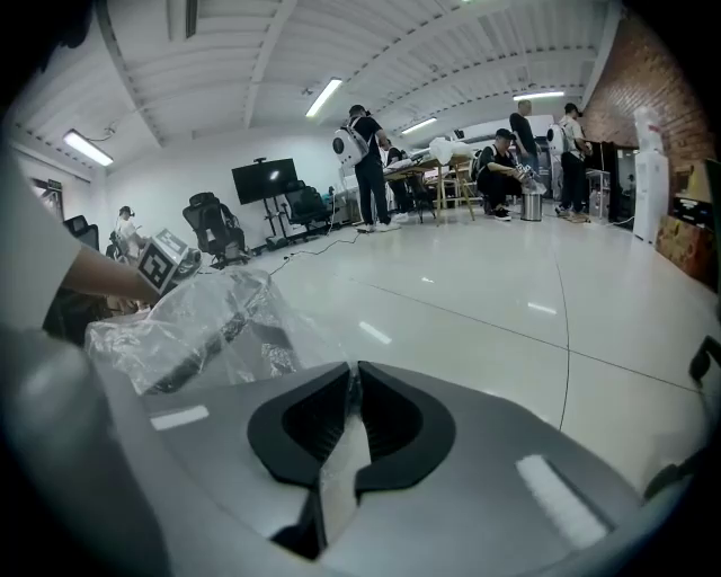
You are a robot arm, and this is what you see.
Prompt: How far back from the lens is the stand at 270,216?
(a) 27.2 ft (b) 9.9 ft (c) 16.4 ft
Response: (b) 9.9 ft

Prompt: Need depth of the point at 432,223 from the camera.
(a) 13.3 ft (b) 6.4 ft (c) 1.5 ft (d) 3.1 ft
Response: (b) 6.4 ft

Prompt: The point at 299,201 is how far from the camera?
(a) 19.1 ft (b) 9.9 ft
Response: (b) 9.9 ft

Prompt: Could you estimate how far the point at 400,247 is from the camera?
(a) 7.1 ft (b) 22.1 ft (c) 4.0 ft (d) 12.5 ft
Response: (c) 4.0 ft

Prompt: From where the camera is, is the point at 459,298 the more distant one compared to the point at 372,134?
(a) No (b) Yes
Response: (a) No

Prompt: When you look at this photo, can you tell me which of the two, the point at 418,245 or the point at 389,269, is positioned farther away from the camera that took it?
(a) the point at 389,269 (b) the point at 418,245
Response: (b) the point at 418,245

